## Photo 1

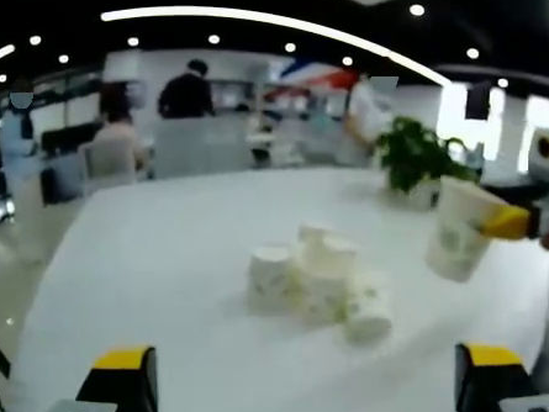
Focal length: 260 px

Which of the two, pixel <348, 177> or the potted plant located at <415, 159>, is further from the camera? Pixel <348, 177>
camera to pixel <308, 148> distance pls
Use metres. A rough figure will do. 3.0 metres
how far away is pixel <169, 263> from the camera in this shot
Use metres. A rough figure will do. 0.4 metres
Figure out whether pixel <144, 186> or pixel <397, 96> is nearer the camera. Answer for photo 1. Pixel <144, 186>
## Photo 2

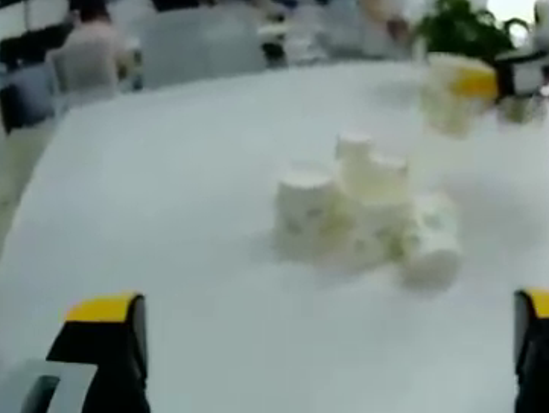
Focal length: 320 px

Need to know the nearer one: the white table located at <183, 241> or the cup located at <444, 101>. The cup
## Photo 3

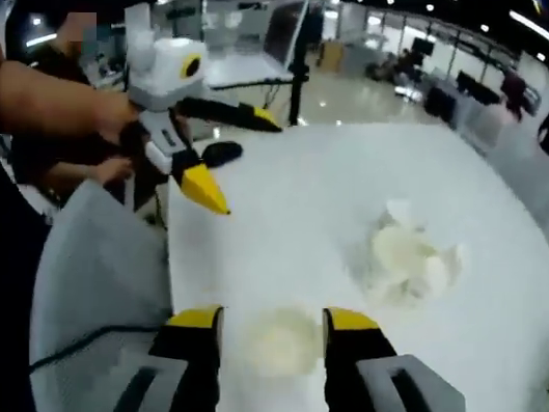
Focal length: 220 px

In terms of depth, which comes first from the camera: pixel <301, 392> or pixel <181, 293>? Pixel <301, 392>
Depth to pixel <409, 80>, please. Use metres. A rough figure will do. 3.8 metres
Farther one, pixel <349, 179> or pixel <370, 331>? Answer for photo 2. Pixel <349, 179>
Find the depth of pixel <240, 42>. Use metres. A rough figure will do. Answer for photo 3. 4.5 metres
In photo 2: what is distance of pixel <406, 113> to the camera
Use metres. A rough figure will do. 0.7 metres
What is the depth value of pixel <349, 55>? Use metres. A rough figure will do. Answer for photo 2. 2.4 metres
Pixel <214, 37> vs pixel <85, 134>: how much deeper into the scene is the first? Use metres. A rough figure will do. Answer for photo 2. 0.3 metres
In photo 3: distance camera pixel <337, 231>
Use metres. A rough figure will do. 0.4 metres
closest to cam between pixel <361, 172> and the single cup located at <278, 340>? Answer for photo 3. The single cup located at <278, 340>
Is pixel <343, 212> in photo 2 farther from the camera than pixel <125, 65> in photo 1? No
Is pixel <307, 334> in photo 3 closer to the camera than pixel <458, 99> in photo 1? Yes
